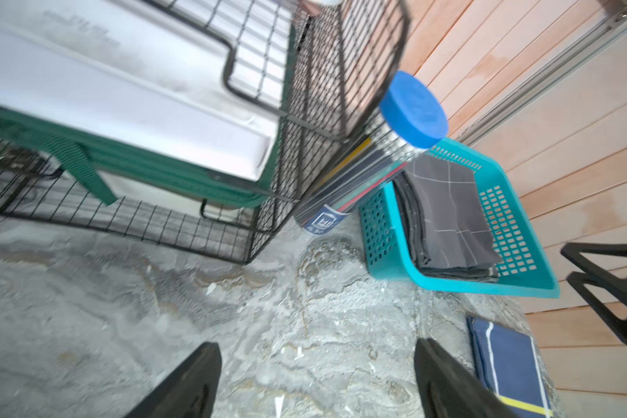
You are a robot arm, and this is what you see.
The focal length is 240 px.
**What forward advance puts the fingertips level with the cloth located at [457, 241]? Round it.**
24 cm

**Looking at the image, how far left or right of the fingertips is the cloth located at [457, 241]? Round it.**
right: 22 cm

